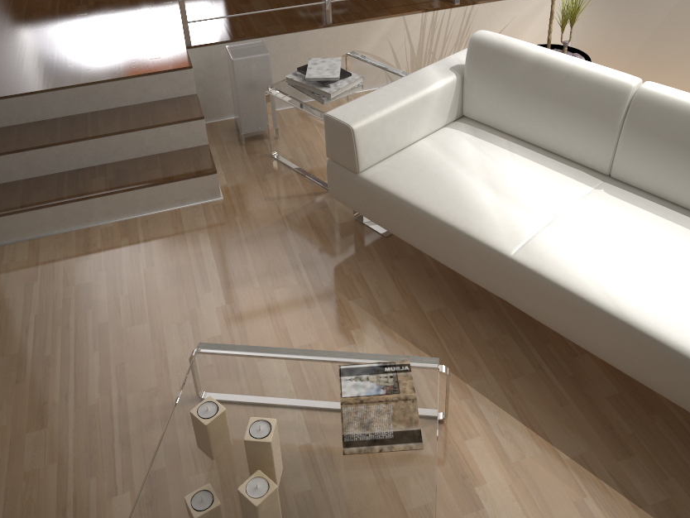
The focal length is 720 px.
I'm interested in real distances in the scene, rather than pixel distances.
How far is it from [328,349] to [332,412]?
530 mm

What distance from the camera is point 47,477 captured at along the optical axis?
2.26 metres

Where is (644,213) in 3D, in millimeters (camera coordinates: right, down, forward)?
(1008, -154, 2440)

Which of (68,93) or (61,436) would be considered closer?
(61,436)

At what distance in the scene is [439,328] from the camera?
2.64m

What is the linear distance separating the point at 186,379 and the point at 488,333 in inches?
41.5

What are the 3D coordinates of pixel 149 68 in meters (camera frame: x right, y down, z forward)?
(-0.94, -0.91, 3.39)

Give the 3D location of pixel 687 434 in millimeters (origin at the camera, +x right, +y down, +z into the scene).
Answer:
(1018, 515, 2262)

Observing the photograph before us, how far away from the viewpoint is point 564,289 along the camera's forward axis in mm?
2218

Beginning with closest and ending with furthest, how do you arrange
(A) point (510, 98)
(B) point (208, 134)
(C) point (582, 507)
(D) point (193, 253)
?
(C) point (582, 507), (A) point (510, 98), (D) point (193, 253), (B) point (208, 134)

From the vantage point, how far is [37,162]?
320 centimetres

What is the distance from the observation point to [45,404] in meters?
2.46

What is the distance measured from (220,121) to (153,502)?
2.40m

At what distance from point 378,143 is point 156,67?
51.9 inches

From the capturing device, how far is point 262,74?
3463 millimetres

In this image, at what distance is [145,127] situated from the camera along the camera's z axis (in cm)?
325

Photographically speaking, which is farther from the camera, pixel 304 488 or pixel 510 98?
pixel 510 98

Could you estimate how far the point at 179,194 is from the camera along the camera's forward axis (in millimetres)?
3237

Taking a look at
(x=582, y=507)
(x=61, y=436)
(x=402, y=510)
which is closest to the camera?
(x=402, y=510)

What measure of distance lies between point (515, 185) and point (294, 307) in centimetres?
93

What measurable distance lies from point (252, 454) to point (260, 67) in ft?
7.00

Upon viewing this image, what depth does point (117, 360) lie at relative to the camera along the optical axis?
8.50 feet

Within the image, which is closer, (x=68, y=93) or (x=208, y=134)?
(x=68, y=93)
